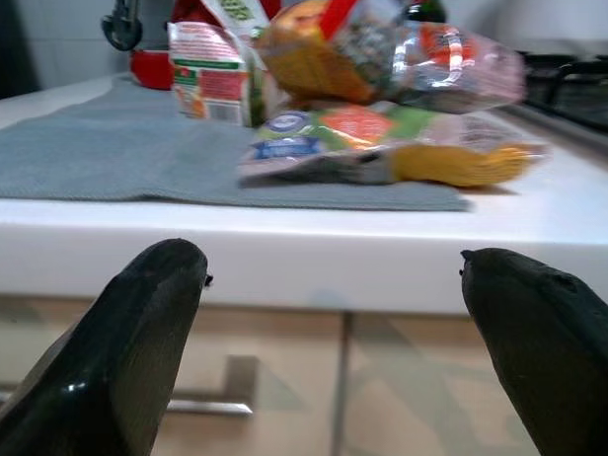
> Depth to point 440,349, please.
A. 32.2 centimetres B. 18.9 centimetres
B
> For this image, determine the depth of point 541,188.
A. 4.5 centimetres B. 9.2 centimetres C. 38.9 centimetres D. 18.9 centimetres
D
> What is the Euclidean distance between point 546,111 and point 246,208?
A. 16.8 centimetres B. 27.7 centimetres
B
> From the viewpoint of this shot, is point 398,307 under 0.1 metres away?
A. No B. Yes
A
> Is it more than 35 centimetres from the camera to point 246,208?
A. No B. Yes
A
